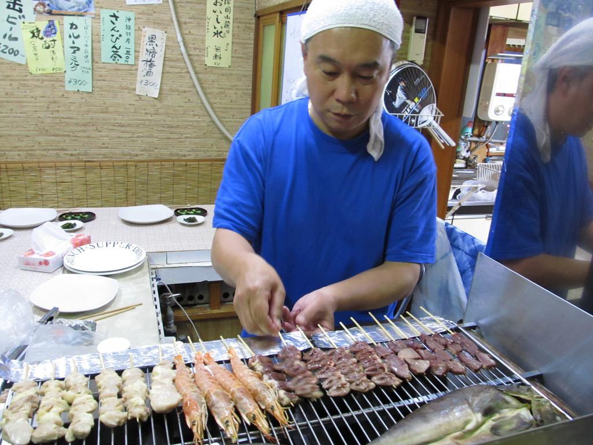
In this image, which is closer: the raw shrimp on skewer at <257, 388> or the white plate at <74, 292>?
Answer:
Between the raw shrimp on skewer at <257, 388> and the white plate at <74, 292>, the one closer to the camera is the raw shrimp on skewer.
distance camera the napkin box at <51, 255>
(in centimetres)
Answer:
Seen from the camera, the napkin box at <51, 255> lies at a depth of 175.5 cm.
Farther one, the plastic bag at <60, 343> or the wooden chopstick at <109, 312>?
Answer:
Between the wooden chopstick at <109, 312> and the plastic bag at <60, 343>, the one that lies farther from the camera is the wooden chopstick.
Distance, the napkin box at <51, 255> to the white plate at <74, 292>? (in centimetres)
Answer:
A straight line from the napkin box at <51, 255> to the white plate at <74, 292> would be 21.9 cm long.
